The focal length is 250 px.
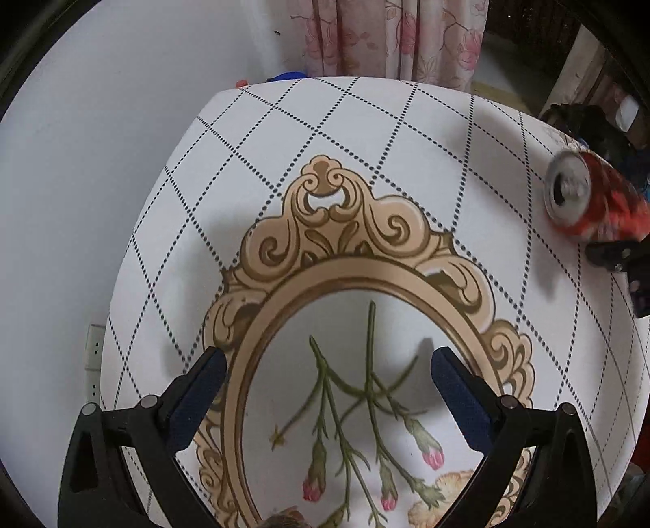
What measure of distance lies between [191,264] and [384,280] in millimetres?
121

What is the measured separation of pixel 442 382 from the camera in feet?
0.31

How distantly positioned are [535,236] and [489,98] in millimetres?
1214

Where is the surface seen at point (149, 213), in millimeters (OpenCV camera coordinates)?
(-152, -54, 168)

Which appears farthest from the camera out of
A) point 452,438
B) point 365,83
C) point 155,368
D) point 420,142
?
point 365,83

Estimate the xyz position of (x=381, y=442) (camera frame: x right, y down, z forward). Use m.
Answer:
(0.027, 0.086, 0.105)

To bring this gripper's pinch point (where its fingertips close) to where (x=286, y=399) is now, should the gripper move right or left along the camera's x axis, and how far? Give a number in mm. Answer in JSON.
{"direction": "left", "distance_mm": 22}

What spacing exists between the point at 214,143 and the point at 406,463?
10.62 inches

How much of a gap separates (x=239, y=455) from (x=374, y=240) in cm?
14.9

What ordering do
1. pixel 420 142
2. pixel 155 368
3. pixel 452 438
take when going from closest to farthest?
pixel 452 438 < pixel 155 368 < pixel 420 142

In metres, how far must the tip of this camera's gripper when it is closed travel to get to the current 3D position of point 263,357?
0.04

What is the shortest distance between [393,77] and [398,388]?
2.698 ft

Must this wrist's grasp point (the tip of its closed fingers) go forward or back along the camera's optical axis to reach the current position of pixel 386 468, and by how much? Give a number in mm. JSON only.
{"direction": "back", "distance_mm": 30}

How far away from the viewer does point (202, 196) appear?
0.16 metres

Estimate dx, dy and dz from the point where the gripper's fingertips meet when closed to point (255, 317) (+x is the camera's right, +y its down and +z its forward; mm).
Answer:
(-40, -12, 2)

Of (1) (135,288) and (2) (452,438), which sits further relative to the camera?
(1) (135,288)

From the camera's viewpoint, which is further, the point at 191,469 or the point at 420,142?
the point at 420,142

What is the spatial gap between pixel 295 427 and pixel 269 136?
203 millimetres

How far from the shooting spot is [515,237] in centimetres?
12.6

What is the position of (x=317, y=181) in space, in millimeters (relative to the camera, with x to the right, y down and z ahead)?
(-7, -61, 153)

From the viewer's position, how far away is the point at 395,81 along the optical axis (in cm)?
18.4

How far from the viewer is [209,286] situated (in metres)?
0.14

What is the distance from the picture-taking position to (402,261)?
0.13m

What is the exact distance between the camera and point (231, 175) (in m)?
0.17

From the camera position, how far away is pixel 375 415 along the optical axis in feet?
0.36

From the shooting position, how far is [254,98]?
0.20 m
